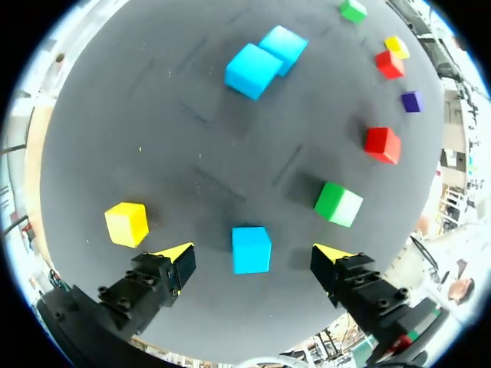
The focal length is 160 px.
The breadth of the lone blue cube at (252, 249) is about 3.0 cm.
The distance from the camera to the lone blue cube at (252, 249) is 11.7 cm.
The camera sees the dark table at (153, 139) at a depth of 11.4 cm.
